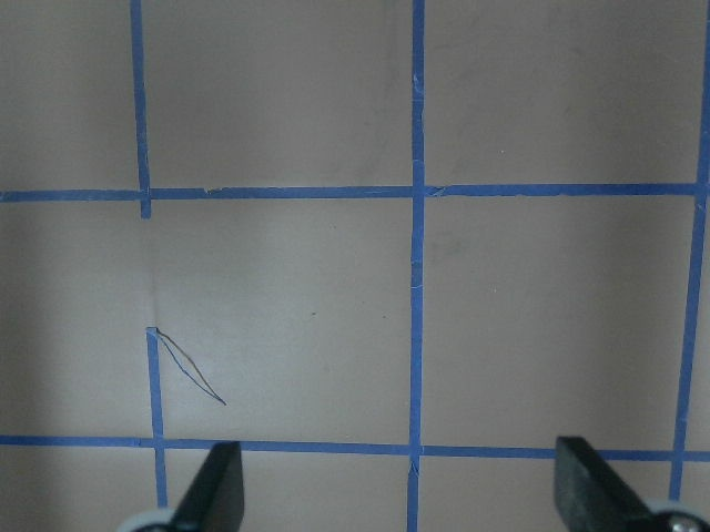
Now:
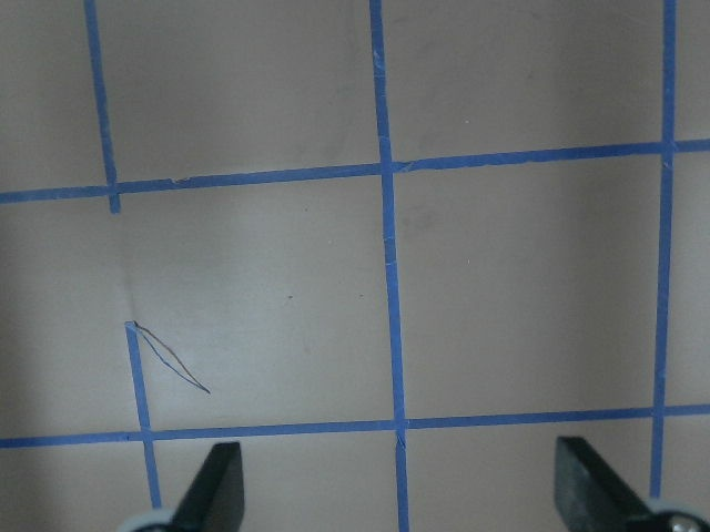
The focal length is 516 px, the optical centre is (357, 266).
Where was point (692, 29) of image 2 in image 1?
out of view
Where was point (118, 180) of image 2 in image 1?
[150, 185]
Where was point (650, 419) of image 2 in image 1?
[669, 463]
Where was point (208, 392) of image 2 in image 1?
[223, 404]
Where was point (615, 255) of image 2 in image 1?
[643, 294]
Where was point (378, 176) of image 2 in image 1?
[410, 199]
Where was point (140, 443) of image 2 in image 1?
[151, 450]
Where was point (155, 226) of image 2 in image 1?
[184, 234]
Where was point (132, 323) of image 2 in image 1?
[154, 329]
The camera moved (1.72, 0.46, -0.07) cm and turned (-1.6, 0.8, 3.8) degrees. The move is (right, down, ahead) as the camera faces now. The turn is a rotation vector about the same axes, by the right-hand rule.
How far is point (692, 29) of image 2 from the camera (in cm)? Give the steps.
Match in image 1: out of view, so can't triangulate
Depth by eye ≈ 41.8 cm
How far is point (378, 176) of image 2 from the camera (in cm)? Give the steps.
Match in image 1: (410, 199)
Lens distortion: small
Corrected for the turn = (410, 199) rotated by (1.6, -0.8, -3.8) degrees = (398, 181)
Disparity in x = 398 - 378 = 20 px
Pixels from centre = 398 - 357 = 41 px
Depth = (focal length * move right - pixels from centre * move ahead) / disparity = (516 * 1.72 - 41 * (-0.07)) / 20 = (887.52 - (-2.87)) / 20 = 890.39 / 20 = 44.5 cm
